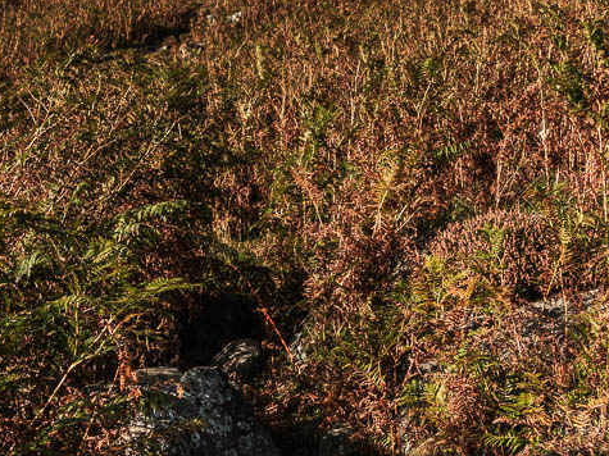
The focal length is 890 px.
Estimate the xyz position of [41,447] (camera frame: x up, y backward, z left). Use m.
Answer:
(-0.63, -2.44, 0.74)

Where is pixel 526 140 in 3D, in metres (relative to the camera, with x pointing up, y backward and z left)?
(0.54, -5.82, -1.37)

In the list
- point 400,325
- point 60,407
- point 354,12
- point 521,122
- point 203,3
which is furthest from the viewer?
point 203,3

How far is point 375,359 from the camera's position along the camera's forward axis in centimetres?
411

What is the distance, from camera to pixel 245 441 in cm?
391

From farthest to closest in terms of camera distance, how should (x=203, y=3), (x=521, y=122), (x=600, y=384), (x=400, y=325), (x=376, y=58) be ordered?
(x=203, y=3) > (x=376, y=58) > (x=521, y=122) > (x=400, y=325) > (x=600, y=384)

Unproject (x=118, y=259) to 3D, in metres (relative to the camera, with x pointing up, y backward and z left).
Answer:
(-0.12, -3.40, 0.72)

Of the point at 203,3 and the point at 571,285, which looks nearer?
the point at 571,285

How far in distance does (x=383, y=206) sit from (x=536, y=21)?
3.14 meters

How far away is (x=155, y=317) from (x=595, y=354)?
7.19ft

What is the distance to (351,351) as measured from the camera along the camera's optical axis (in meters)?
4.20

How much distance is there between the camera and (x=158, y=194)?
4.82 meters

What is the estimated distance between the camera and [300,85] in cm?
729

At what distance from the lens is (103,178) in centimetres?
452

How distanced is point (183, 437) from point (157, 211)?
3.13 feet

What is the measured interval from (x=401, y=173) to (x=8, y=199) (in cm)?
213

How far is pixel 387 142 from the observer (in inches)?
217

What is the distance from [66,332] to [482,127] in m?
3.79

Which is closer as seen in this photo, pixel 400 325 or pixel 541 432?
pixel 541 432

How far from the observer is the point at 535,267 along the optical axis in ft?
14.5

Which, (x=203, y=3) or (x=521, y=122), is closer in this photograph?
(x=521, y=122)

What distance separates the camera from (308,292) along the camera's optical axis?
4550mm

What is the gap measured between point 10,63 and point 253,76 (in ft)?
8.66
